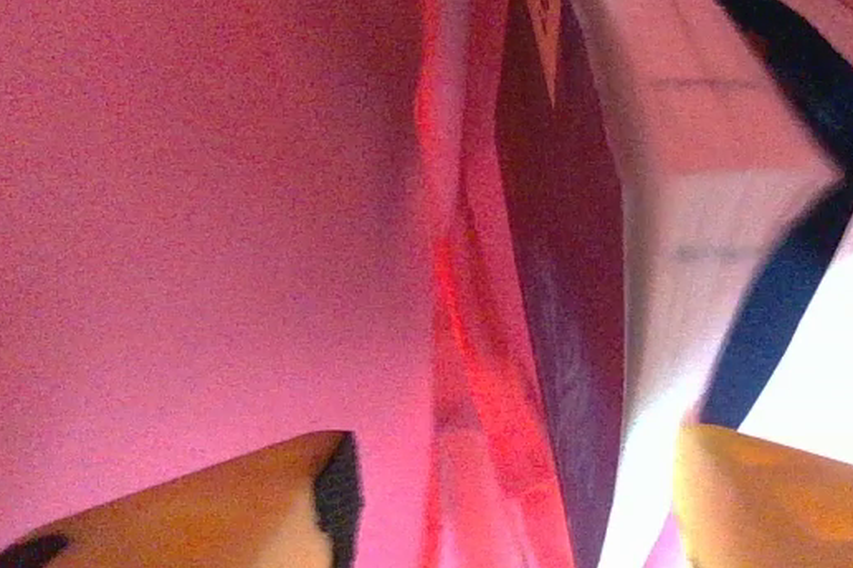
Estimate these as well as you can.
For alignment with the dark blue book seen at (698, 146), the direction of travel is right.
